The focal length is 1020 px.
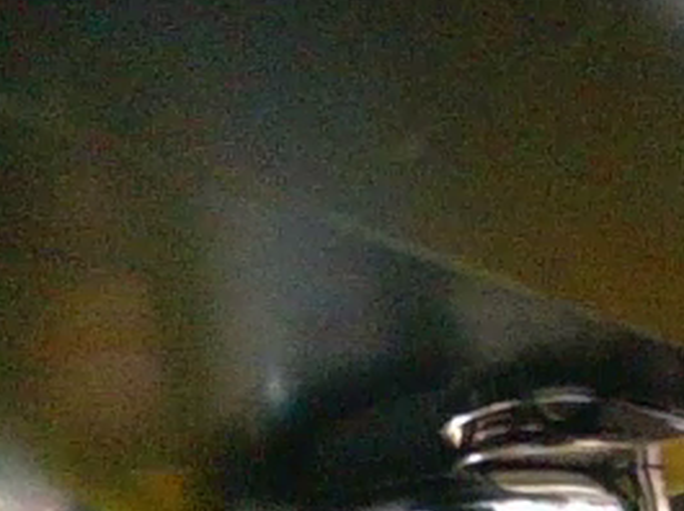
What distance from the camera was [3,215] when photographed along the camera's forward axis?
0.046 m

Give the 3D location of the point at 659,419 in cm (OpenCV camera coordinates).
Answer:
(2.3, 1.2, 7.1)

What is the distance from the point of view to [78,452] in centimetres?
6.9

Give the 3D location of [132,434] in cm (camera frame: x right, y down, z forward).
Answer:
(-1.3, 1.2, 6.7)

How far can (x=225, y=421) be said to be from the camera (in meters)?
0.067

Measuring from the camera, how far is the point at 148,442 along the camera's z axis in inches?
2.69

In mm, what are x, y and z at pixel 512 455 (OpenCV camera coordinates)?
(12, 14, 70)

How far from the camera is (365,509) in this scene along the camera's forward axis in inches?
2.72

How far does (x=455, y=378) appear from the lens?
2.55 inches

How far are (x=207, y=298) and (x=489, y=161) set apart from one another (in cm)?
1.7

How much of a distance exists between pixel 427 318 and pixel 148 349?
0.62 inches

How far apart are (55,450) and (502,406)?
30 mm

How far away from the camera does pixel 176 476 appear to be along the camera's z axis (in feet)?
0.242

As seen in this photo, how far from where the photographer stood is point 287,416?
0.067 m

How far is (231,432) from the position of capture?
0.068 meters

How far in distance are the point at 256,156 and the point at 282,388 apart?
0.073ft
